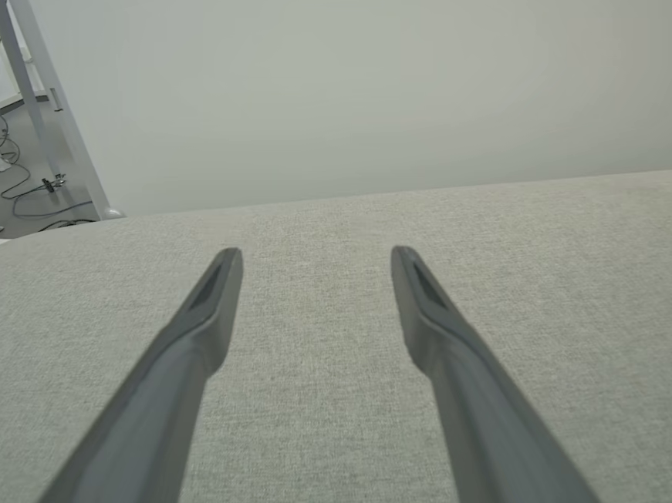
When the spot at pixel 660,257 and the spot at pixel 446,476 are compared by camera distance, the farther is the spot at pixel 660,257.
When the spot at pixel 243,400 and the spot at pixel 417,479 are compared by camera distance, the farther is the spot at pixel 243,400.
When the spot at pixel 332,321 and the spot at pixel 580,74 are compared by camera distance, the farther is the spot at pixel 580,74.
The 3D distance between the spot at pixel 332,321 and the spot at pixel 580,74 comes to 55 centimeters.
